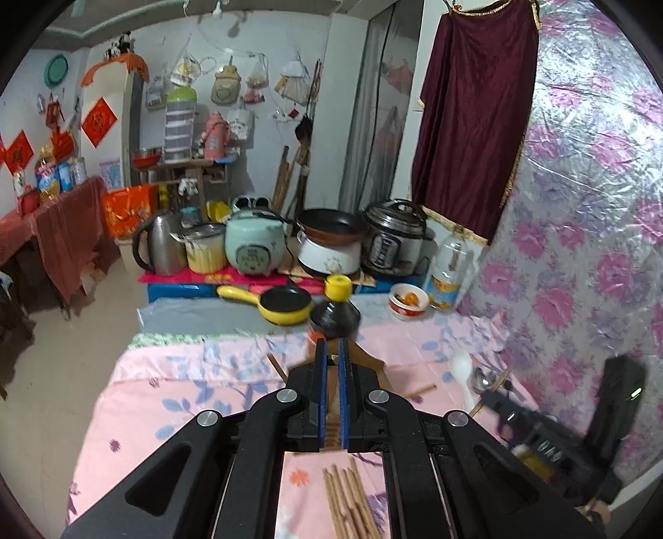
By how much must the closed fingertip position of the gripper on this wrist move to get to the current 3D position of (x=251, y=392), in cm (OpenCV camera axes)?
(-15.9, 18.0, 31.8)

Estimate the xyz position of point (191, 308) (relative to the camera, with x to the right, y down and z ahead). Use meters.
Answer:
(-0.428, 0.079, 0.688)

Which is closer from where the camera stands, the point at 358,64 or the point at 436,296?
the point at 436,296

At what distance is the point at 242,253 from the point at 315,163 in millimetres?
1528

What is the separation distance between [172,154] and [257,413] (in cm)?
208.8

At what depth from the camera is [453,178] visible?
0.819m

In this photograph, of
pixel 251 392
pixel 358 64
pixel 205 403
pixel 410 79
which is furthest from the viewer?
pixel 410 79

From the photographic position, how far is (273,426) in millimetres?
63

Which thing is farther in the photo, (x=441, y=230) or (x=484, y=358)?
(x=441, y=230)

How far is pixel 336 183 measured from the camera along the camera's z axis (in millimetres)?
2132

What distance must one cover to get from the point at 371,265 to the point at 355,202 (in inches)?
55.81

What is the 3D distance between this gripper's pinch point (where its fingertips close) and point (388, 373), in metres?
0.450

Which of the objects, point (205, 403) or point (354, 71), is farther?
point (354, 71)

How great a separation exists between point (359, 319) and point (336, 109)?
2.038 meters

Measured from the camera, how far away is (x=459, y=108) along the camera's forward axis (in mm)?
710

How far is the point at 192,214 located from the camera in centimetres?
160.0

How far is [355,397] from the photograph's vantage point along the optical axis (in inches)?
3.19

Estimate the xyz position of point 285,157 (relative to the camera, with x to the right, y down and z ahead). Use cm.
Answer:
(-42.2, -111.4, 206.7)

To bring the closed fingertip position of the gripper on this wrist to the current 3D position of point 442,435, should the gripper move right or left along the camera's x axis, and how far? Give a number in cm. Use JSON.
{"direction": "right", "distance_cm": 3.3}

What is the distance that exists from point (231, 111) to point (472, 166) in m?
1.909

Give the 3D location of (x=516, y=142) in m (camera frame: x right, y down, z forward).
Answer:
(0.504, -0.384, 0.487)

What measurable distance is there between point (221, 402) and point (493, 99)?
110.1cm

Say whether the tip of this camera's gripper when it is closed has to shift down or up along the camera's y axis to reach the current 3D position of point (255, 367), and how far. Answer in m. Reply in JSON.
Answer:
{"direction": "down", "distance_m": 0.147}

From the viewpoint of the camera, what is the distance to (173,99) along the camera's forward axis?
1.217m

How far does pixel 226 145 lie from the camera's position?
1708 mm

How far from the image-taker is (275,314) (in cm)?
64.8

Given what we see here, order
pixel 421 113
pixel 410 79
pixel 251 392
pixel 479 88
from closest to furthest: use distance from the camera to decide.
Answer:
pixel 251 392 → pixel 479 88 → pixel 421 113 → pixel 410 79
